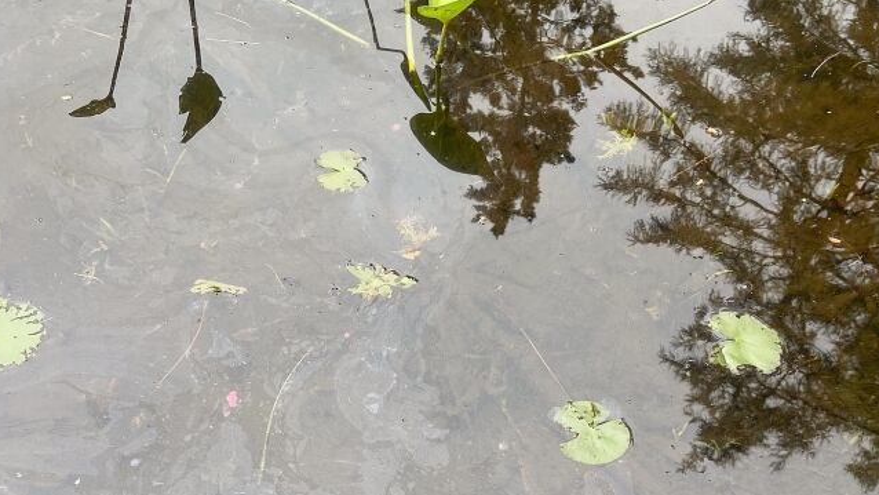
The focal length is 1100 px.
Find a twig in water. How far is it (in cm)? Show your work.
Pixel: (273, 414)
Opposite edges: (256, 481), (310, 348)
Size in pixels = √((310 - 256)² + (481 - 348)²) = 144 px
Physical size ≈ 16.6 cm
Depth = focal length × physical size / size in pixels = 1100 × 16.6 / 144 = 126.8 cm
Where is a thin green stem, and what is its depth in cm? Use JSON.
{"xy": [287, 2], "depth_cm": 167.9}
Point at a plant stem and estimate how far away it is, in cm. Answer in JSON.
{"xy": [637, 32], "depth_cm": 164.4}
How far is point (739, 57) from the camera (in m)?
1.61
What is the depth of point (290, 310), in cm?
136.6
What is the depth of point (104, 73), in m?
1.60
